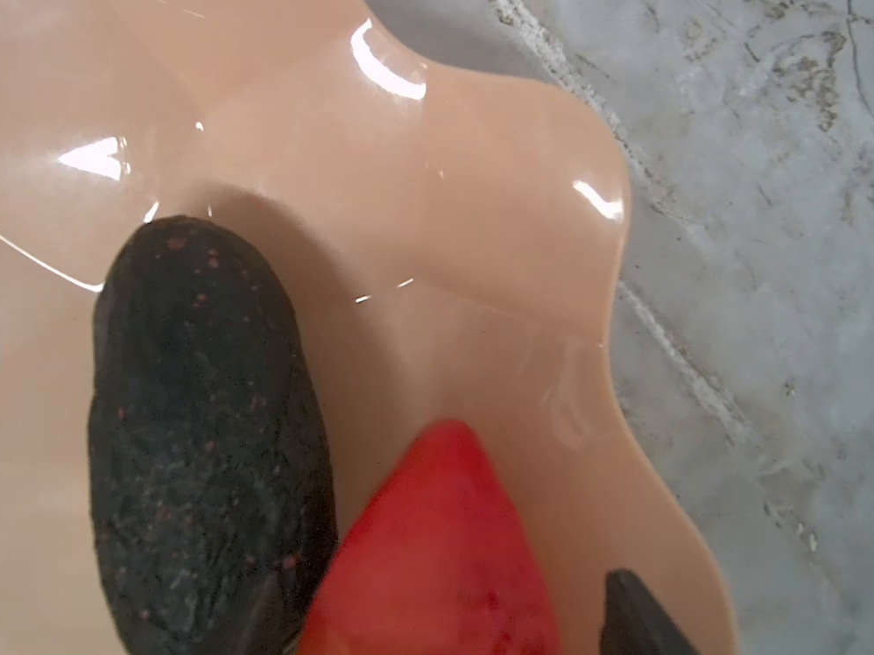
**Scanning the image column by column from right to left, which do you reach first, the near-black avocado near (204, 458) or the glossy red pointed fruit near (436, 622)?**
The glossy red pointed fruit.

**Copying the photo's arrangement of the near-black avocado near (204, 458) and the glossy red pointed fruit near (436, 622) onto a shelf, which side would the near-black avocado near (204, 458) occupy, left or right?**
Left.

